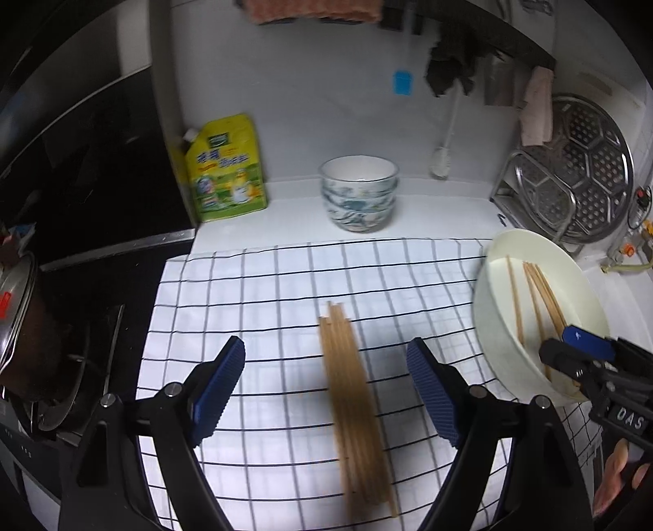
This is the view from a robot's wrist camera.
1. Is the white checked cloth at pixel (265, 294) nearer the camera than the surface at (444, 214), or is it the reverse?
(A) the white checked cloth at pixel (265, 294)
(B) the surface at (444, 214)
(A)
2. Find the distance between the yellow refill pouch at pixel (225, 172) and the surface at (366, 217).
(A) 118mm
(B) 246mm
(B)
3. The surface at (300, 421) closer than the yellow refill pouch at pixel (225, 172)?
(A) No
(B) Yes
(B)
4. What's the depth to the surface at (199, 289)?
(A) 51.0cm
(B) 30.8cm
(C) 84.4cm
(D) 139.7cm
(B)
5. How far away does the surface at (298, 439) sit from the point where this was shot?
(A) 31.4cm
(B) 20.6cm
(B)
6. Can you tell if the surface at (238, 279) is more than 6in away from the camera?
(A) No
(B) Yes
(B)
